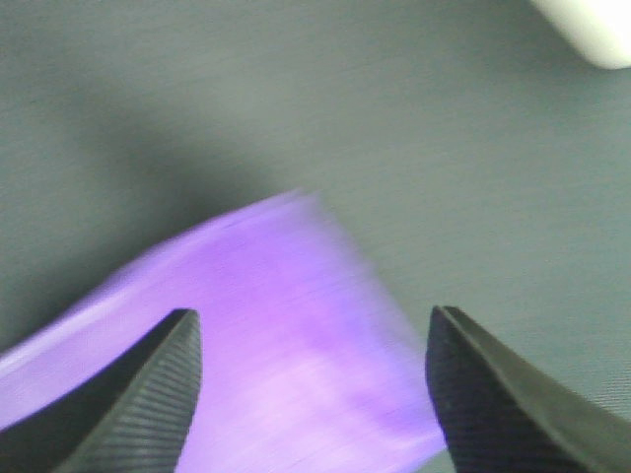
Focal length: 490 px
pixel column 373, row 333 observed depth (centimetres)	25.0
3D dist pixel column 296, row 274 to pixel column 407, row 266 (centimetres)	5.9
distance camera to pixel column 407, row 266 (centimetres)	25.6
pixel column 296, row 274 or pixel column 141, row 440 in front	pixel column 141, row 440
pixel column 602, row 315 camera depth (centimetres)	26.9
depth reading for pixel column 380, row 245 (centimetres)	25.4
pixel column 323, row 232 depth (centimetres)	25.1
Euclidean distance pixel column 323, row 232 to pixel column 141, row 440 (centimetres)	17.5
